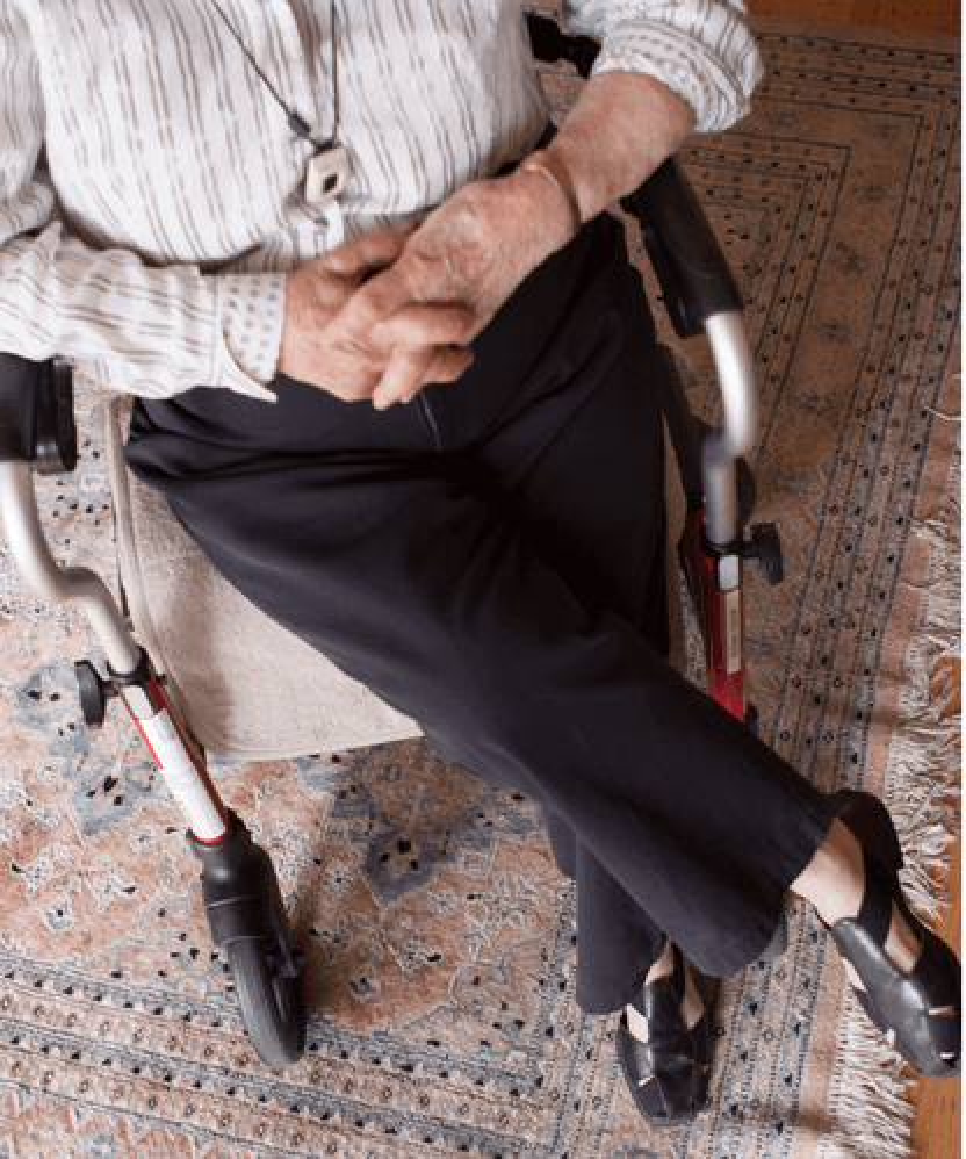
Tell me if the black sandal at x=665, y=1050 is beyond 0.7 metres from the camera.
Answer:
yes
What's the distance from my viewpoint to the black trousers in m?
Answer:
about 1.25 metres
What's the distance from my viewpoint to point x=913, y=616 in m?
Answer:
about 1.72 metres
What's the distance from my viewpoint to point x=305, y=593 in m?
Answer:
about 1.30 metres
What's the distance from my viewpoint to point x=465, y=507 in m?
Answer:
about 1.28 metres
